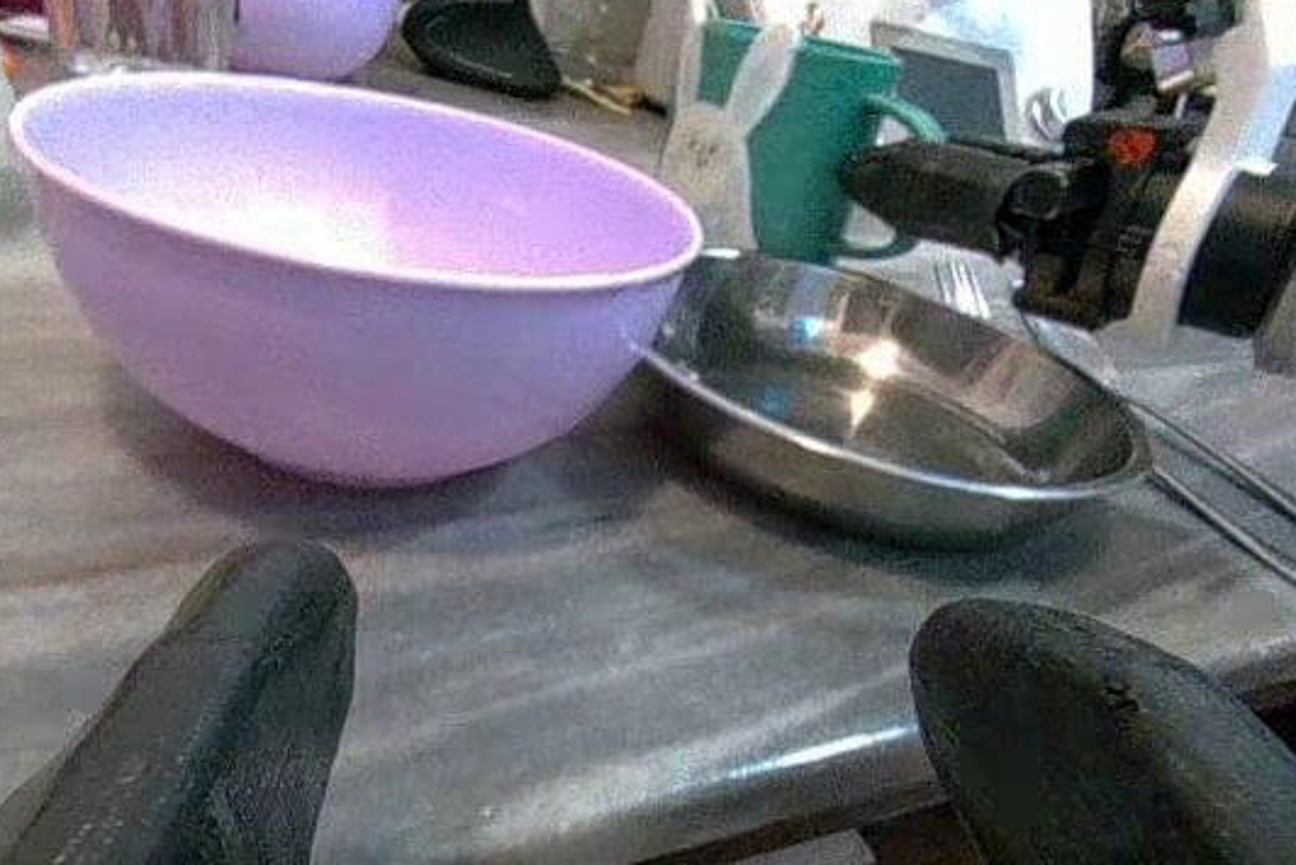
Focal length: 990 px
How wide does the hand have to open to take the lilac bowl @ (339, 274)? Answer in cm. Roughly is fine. I'd put it at 12 cm.
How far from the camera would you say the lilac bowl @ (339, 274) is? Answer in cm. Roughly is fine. The camera is 16 cm from the lilac bowl @ (339, 274).
